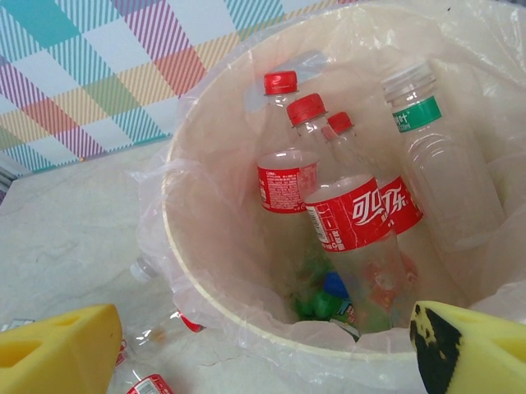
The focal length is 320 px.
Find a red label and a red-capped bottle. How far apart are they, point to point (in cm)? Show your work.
Red label: at (349, 221), depth ≈ 25.3 cm
Red-capped bottle: at (340, 193), depth ≈ 25.3 cm
Difference in the image plane ≈ 2.3 cm
Depth difference = 25.3 - 25.3 = 0.0 cm
Distance = √(difference in the image plane² + depth difference²) = √(2.3² + 0.0²) = 2.3 cm
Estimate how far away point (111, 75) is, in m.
0.638
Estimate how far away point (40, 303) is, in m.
0.610
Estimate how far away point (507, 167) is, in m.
0.240
